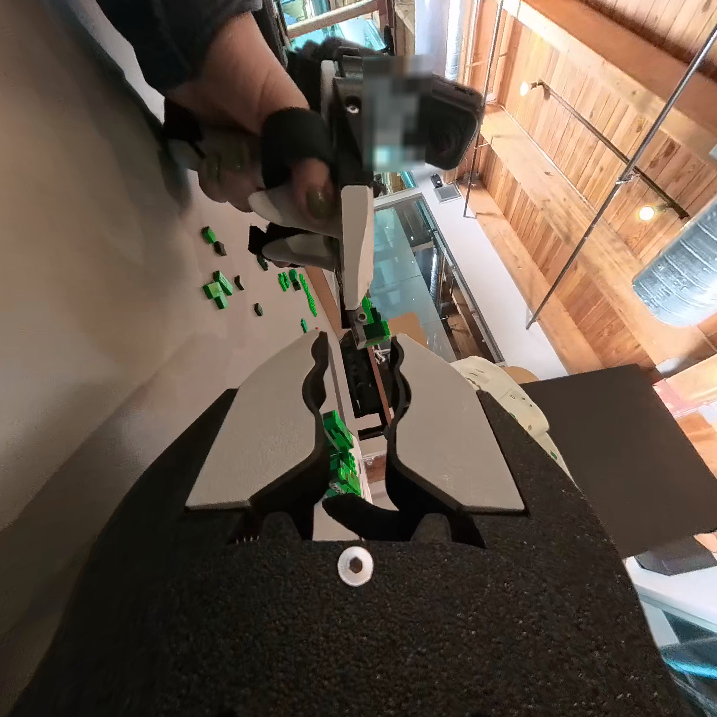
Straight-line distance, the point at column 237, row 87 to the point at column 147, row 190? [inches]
I get 2.6in.

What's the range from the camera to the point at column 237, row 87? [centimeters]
About 14.6cm from the camera.

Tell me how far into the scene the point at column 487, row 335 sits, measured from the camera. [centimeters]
434.1cm.

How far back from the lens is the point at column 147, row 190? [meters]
Its depth is about 0.145m.

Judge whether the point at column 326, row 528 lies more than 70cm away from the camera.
No.

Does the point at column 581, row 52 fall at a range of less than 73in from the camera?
No.

